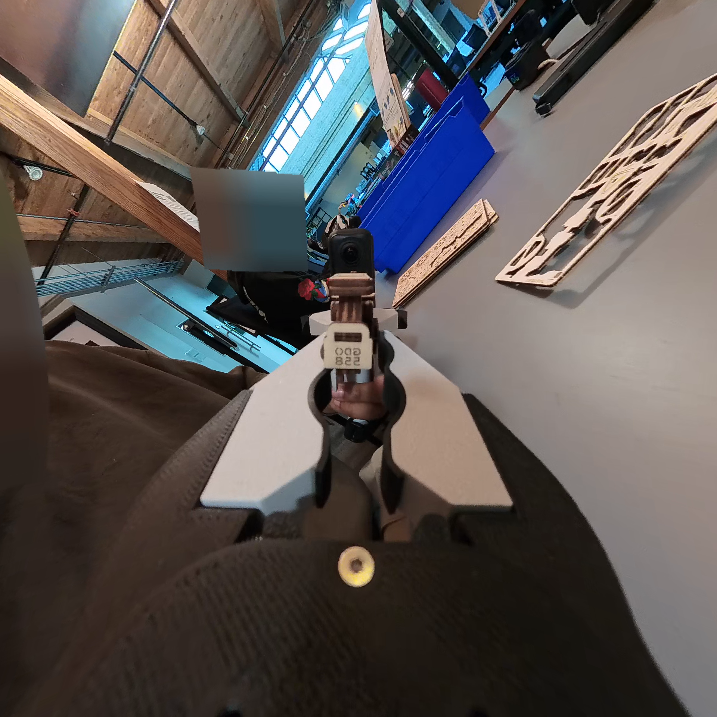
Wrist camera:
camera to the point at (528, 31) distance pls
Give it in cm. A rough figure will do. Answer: It's about 58 centimeters away.
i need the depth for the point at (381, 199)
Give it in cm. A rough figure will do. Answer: It's about 71 centimeters away.
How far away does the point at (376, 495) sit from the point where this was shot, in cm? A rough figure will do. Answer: 31 centimeters.
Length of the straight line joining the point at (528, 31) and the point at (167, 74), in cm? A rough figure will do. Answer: About 472 centimeters apart.
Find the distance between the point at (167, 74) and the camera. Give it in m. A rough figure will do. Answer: That's 3.51 meters.
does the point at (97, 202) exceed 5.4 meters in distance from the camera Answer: No.
